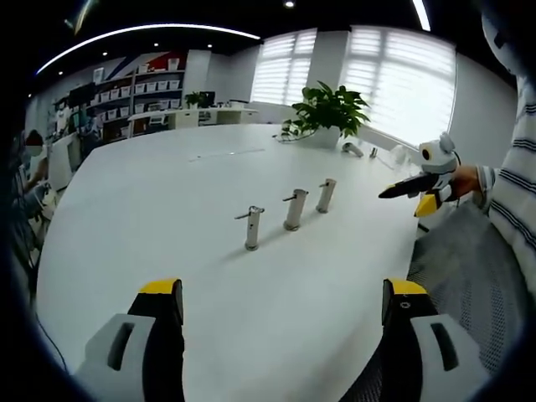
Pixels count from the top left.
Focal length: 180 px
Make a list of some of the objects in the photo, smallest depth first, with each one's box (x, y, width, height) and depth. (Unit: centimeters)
1. white desk: [37, 125, 381, 277]; 23.3 cm
2. green potted plant: [281, 81, 88, 67]; 77.8 cm
3. green potted plant: [185, 92, 19, 17]; 256.6 cm
4. white window blind: [251, 29, 66, 77]; 278.0 cm
5. white storage bin: [169, 80, 11, 10]; 333.0 cm
6. white storage bin: [170, 100, 10, 9]; 365.1 cm

